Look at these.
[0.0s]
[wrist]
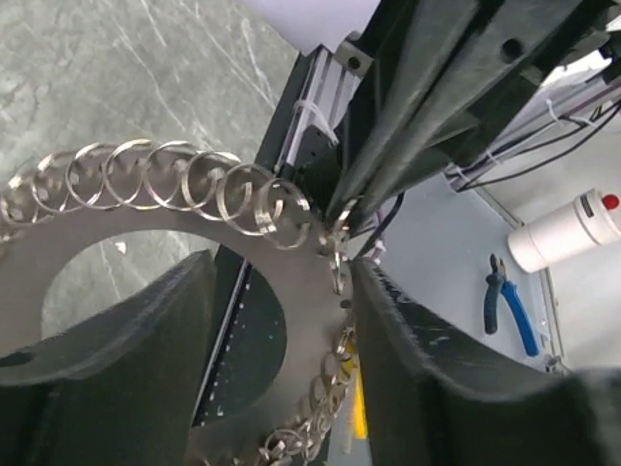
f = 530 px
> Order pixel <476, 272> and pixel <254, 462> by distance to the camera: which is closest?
Pixel <254, 462>
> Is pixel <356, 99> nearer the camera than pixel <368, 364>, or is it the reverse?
Pixel <368, 364>
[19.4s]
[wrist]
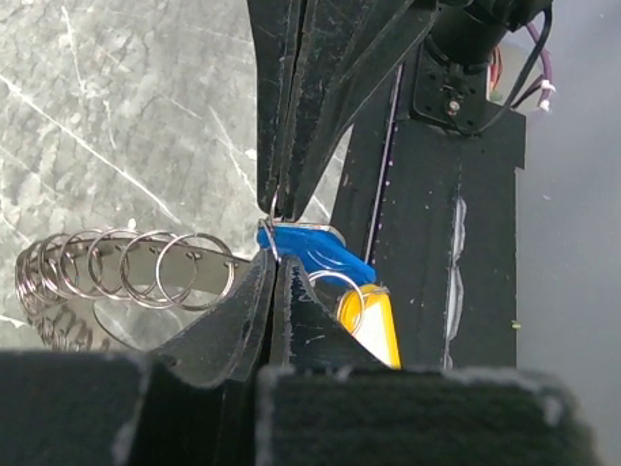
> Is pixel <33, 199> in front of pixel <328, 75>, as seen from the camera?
No
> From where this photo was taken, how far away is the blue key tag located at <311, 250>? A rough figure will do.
About 165 millimetres
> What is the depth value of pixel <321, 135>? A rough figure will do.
About 133 millimetres
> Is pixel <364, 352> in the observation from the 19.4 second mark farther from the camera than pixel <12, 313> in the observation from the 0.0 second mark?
No
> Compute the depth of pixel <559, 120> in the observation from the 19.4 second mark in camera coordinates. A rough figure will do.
About 514 millimetres
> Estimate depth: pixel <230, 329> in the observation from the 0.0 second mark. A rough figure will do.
About 434 millimetres
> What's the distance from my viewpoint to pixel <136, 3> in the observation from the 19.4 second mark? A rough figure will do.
About 454 millimetres
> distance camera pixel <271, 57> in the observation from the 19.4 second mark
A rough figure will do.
About 122 millimetres
